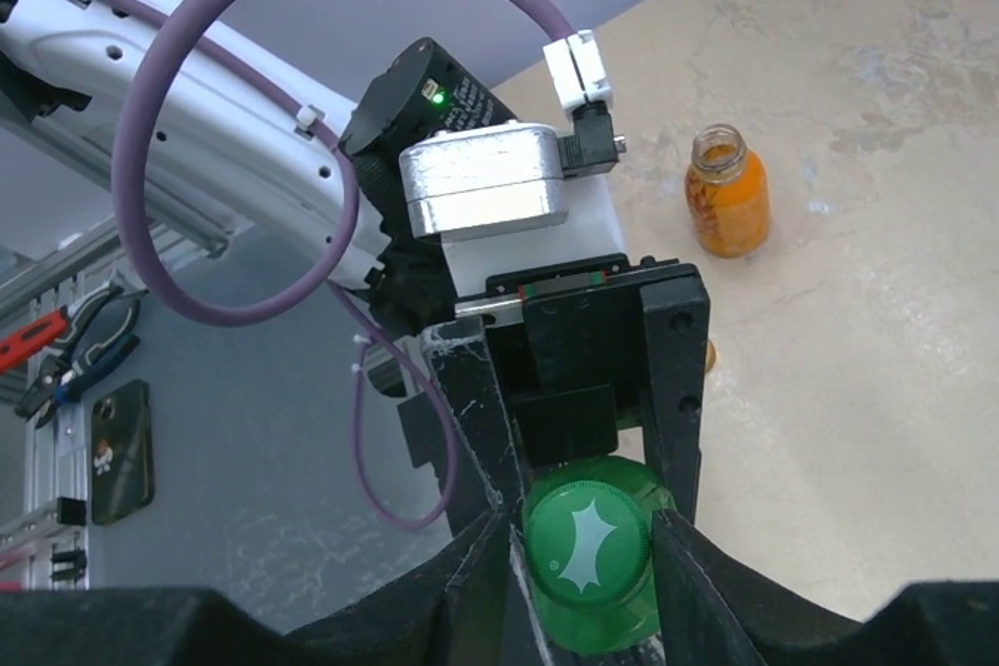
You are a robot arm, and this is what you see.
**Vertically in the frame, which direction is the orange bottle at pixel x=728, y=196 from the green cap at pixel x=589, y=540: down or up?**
Up.

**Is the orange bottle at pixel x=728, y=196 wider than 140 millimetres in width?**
No.

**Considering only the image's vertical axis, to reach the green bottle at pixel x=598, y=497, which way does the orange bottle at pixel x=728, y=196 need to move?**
Down.

